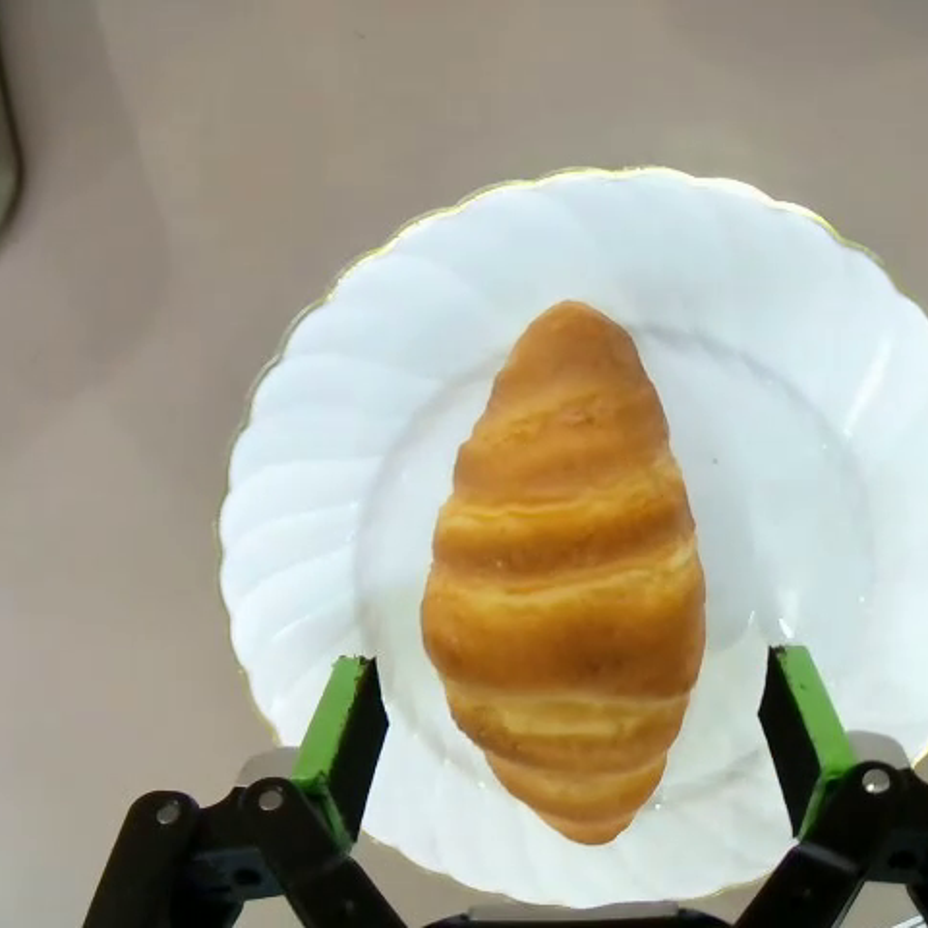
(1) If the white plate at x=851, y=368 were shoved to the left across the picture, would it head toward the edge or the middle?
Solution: the middle
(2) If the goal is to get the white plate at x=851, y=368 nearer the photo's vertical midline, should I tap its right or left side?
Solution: right
